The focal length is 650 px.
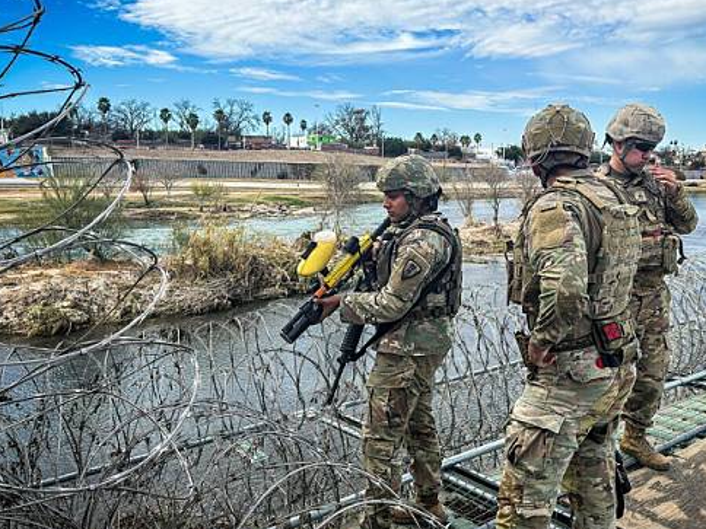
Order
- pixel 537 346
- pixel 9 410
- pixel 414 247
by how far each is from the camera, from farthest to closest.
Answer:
pixel 9 410
pixel 414 247
pixel 537 346

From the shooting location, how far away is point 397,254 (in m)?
3.42

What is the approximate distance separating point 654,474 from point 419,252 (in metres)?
2.24

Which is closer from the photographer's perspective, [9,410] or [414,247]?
[414,247]

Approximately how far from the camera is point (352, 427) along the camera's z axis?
5.16m

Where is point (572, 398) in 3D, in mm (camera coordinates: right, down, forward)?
(921, 562, 2701)

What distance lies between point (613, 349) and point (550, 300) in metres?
0.39

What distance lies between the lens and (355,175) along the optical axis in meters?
34.2

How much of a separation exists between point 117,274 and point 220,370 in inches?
504

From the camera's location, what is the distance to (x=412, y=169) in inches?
141

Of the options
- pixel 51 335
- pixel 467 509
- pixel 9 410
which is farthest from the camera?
pixel 51 335

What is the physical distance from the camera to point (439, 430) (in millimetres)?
5602

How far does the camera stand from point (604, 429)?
2841 millimetres

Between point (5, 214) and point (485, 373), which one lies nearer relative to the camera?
point (485, 373)

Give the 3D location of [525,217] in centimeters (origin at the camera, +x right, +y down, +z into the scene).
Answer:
(76, -21, 283)

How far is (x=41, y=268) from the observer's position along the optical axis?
1733 cm

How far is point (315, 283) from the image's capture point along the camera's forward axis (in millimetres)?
3679

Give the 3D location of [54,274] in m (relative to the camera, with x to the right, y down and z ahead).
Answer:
(-7.31, 0.24, 16.62)

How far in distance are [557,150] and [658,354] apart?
77.1 inches

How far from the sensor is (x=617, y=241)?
8.98 feet

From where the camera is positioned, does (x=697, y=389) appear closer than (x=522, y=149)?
No

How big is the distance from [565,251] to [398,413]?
4.26 ft

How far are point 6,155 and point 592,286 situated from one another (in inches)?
96.5
